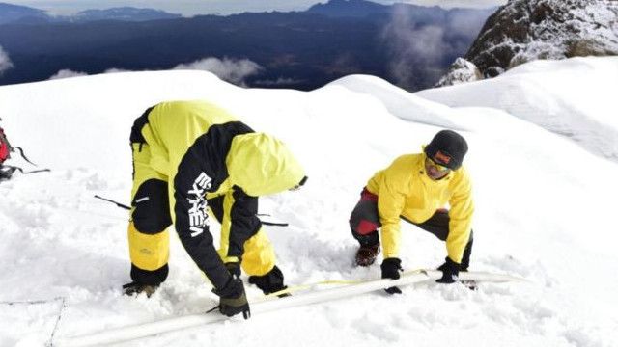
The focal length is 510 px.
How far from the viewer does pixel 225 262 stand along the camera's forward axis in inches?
127

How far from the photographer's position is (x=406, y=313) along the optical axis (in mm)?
3479

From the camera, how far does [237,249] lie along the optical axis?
322 cm

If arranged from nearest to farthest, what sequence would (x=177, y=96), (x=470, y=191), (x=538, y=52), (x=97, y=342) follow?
(x=97, y=342) → (x=470, y=191) → (x=177, y=96) → (x=538, y=52)

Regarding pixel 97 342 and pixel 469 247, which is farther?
pixel 469 247

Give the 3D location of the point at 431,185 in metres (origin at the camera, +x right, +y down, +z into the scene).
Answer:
(0.94, 0.09, 3.90)

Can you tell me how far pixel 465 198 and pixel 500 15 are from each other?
96.7 feet

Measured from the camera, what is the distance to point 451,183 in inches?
154

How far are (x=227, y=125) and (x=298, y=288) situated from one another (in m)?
1.42

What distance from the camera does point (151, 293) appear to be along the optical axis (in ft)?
11.1

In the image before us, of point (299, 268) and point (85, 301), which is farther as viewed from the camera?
point (299, 268)

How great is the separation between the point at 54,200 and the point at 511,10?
1174 inches

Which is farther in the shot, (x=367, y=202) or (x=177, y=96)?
(x=177, y=96)

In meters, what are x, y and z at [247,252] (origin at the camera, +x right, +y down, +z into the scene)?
(-0.42, 0.54, 3.50)

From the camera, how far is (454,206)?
395 cm

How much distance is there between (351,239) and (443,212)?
0.90m

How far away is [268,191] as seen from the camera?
2744 mm

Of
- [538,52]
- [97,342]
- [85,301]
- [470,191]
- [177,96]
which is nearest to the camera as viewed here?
[97,342]

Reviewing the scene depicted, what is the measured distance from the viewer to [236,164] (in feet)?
8.62

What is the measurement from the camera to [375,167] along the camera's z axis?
23.6 ft

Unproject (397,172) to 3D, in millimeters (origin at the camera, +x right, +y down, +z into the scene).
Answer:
(681, -11, 3906)

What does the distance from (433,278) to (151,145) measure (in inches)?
90.7

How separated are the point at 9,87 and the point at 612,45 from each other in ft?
75.6
